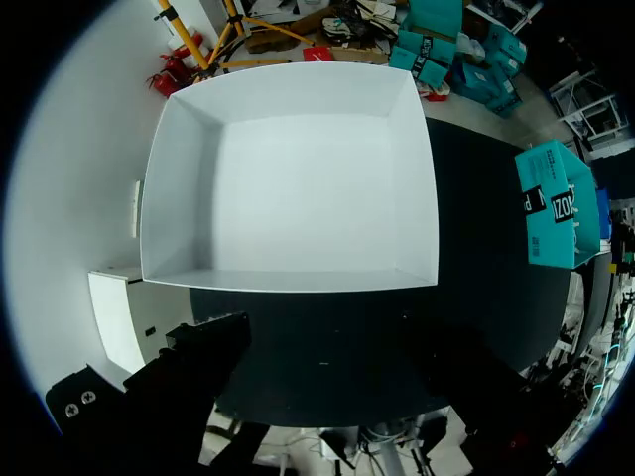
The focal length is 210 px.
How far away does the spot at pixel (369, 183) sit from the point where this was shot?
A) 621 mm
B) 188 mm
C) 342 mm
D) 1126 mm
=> C) 342 mm
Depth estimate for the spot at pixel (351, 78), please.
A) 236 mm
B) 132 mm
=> A) 236 mm
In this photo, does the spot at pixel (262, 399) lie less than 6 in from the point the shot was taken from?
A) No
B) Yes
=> A) No
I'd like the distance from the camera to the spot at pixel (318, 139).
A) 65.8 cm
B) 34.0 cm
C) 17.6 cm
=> B) 34.0 cm
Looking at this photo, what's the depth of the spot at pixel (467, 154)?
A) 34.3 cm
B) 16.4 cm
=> A) 34.3 cm
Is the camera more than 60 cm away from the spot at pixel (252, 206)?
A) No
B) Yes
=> A) No
